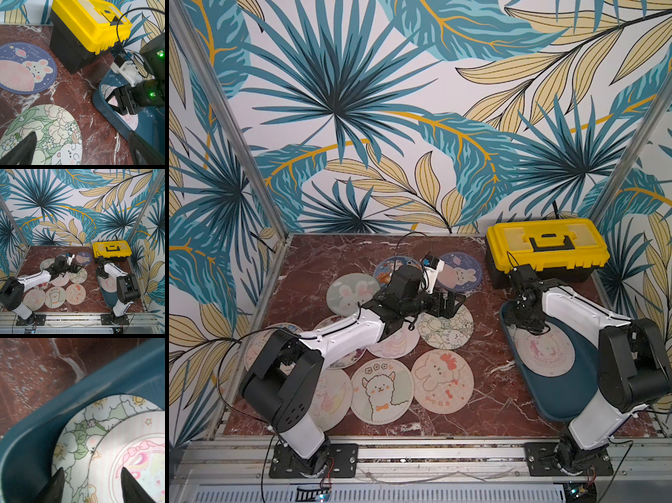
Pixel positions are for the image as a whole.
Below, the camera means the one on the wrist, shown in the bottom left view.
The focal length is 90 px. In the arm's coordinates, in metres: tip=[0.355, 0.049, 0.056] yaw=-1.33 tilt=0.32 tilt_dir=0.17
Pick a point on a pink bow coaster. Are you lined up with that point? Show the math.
Pink bow coaster: pixel (155, 452)
Spot straight below the gripper: (92, 458)
Error right in the image ≈ 0.085 m
Error up in the image ≈ 0.006 m
Image right, in the arm's axes = (cos(yaw), sin(yaw)) = (cos(-1.33), sin(-1.33)) = (0.238, -0.971)
Image up, in the arm's axes = (-sin(yaw), cos(yaw)) = (0.971, 0.238)
Move = error right × image right + error up × image up = 0.085 × (0.238, -0.971) + 0.006 × (0.971, 0.238) = (0.026, -0.081) m
Target = tip + move = (0.355, 0.049) + (0.026, -0.081) = (0.381, -0.032) m
Length of the move = √(0.026² + (-0.081)²) = 0.085 m
Lined up (within 0.02 m)? 0.085 ≥ 0.02, so no
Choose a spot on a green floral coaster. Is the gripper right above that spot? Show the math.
Green floral coaster: pixel (81, 430)
Spot straight below the gripper: (92, 458)
Error right in the image ≈ -0.014 m
Error up in the image ≈ 0.033 m
Image right, in the arm's axes = (cos(yaw), sin(yaw)) = (cos(-1.33), sin(-1.33)) = (0.238, -0.971)
Image up, in the arm's axes = (-sin(yaw), cos(yaw)) = (0.971, 0.238)
Move = error right × image right + error up × image up = -0.014 × (0.238, -0.971) + 0.033 × (0.971, 0.238) = (0.029, 0.021) m
Target = tip + move = (0.355, 0.049) + (0.029, 0.021) = (0.384, 0.070) m
Length of the move = √(0.029² + 0.021²) = 0.036 m
Lined up (within 0.02 m)? 0.036 ≥ 0.02, so no
